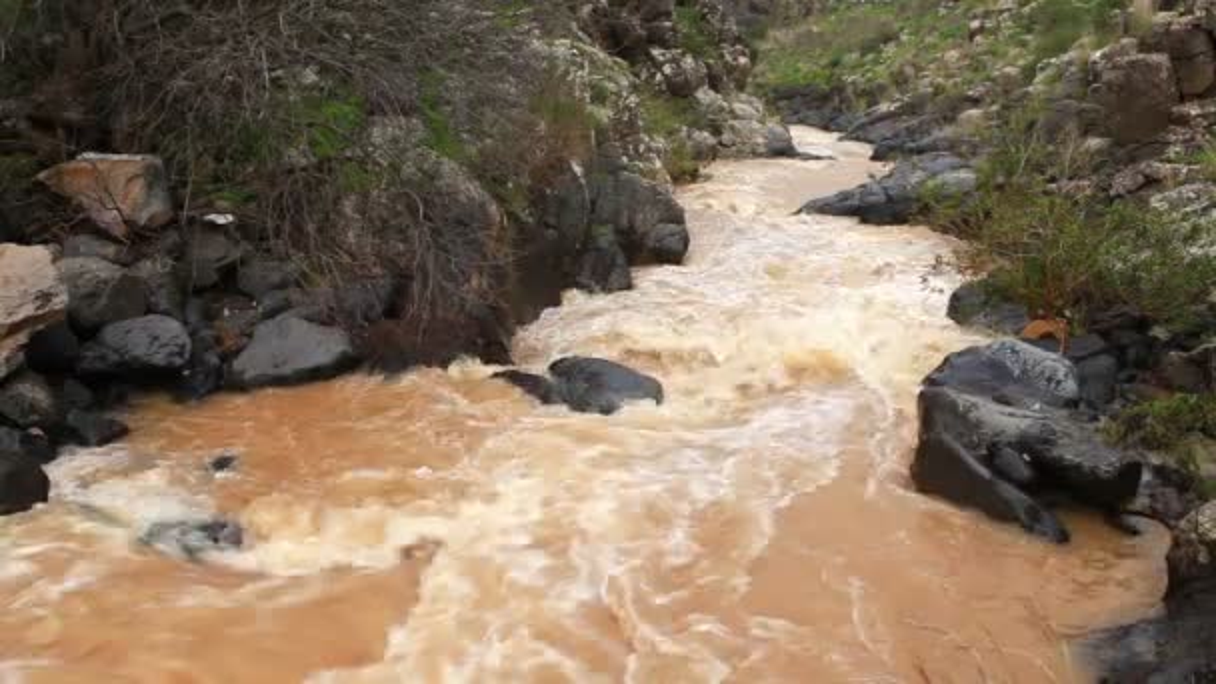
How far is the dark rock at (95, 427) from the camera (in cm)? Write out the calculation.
Edge pixels: (63, 427), (128, 427)
Actual size ~ 37.2 cm
Size in the image = 128 - 63 = 65 px
Focal length ~ 1010 px
Depth = focal length * actual size / size in the image = 1010 * 37.2 / 65 = 578.0 cm
